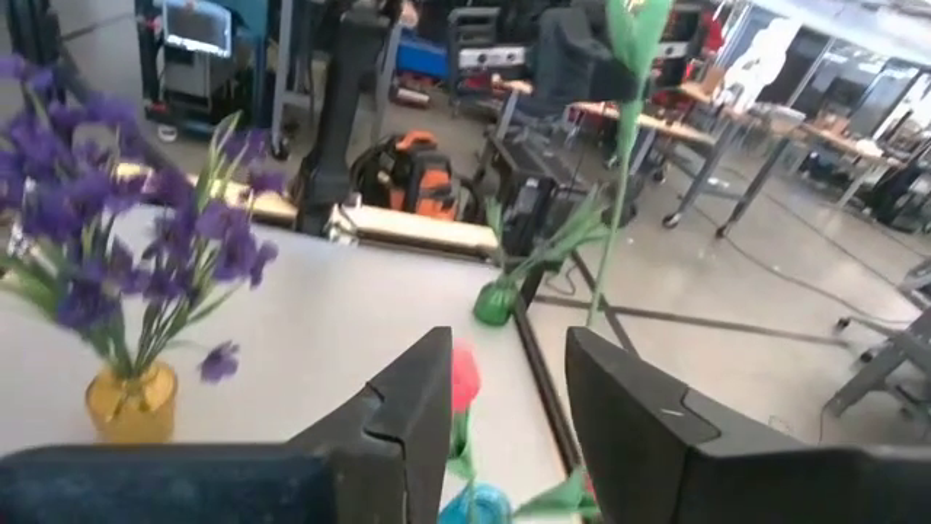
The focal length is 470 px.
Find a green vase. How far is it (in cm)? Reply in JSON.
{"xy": [492, 310], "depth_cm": 78.9}
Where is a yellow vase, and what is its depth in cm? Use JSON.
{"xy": [131, 405], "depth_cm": 43.3}
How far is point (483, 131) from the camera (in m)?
4.27
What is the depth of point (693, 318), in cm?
279.4
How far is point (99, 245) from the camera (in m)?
0.29
